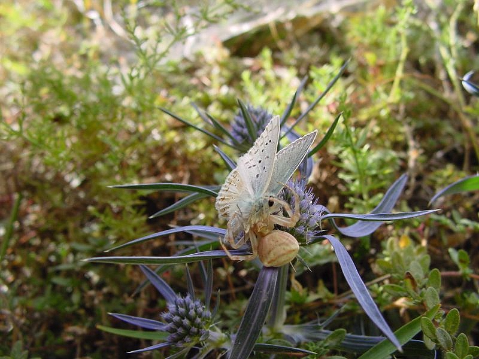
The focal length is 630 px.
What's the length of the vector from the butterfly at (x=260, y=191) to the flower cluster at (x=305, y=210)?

1.0 centimetres

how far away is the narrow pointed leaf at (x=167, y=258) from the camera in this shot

8.5 centimetres

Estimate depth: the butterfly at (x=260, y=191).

8.8 centimetres

